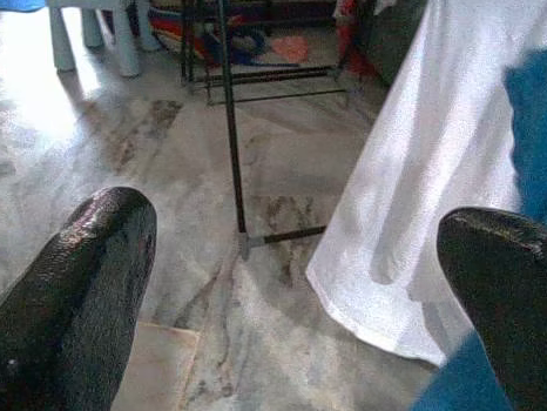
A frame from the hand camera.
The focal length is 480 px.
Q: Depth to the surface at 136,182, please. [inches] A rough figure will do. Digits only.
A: 49
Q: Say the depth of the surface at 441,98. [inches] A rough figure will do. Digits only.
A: 24
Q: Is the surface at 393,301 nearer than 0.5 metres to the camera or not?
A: No
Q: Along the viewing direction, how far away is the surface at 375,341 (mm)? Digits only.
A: 858
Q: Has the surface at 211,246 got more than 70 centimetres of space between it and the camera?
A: Yes
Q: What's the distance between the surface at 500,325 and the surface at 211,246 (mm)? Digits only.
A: 1023
